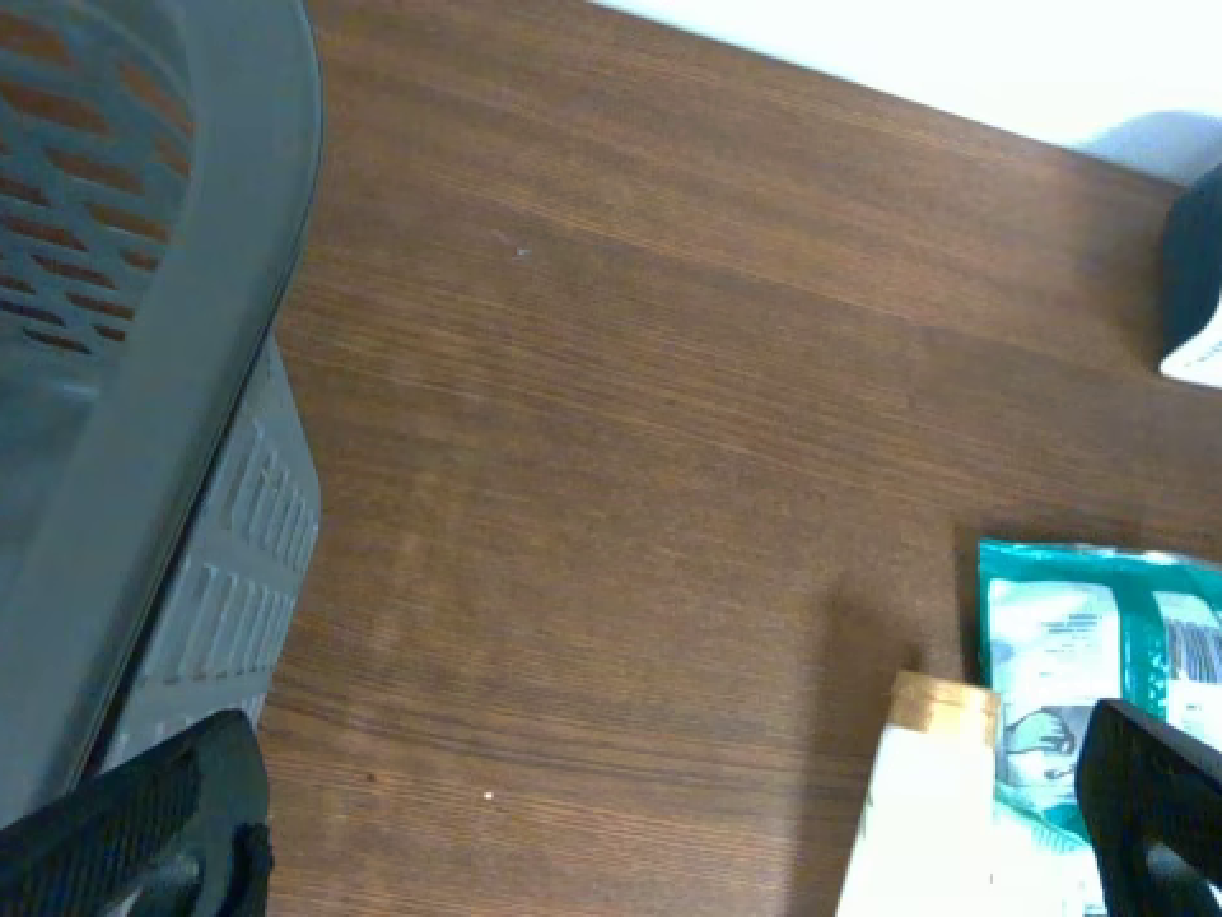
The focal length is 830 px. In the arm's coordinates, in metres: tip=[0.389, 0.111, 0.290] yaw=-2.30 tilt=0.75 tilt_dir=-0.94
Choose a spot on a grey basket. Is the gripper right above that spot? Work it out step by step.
Grey basket: at (95, 128)
Spot straight below the gripper: (551, 710)
Gap right in the image ≈ -0.132 m
Gap up in the image ≈ 0.145 m
Image right, in the arm's axes = (cos(yaw), sin(yaw)) = (cos(-2.30), sin(-2.30)) = (-0.666, -0.746)
Image up, in the arm's axes = (-sin(yaw), cos(yaw)) = (0.746, -0.666)
Move = gap right × image right + gap up × image up = -0.132 × (-0.666, -0.746) + 0.145 × (0.746, -0.666) = (0.196, 0.002) m
New position = tip + move = (0.389, 0.111) + (0.196, 0.002) = (0.585, 0.113) m
Length of the move = √(0.196² + 0.002²) = 0.196 m
Lined up (within 0.02 m)? 0.196 ≥ 0.02, so no
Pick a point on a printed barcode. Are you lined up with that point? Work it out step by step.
Printed barcode: at (1197, 645)
Spot straight below the gripper: (551, 710)
Gap right in the image ≈ 0.312 m
Gap up in the image ≈ 0.032 m
Image right, in the arm's axes = (cos(yaw), sin(yaw)) = (cos(-2.30), sin(-2.30)) = (-0.666, -0.746)
Image up, in the arm's axes = (-sin(yaw), cos(yaw)) = (0.746, -0.666)
Move = gap right × image right + gap up × image up = 0.312 × (-0.666, -0.746) + 0.032 × (0.746, -0.666) = (-0.184, -0.254) m
New position = tip + move = (0.389, 0.111) + (-0.184, -0.254) = (0.205, -0.143) m
Length of the move = √((-0.184)² + (-0.254)²) = 0.314 m
Lined up (within 0.02 m)? 0.314 ≥ 0.02, so no
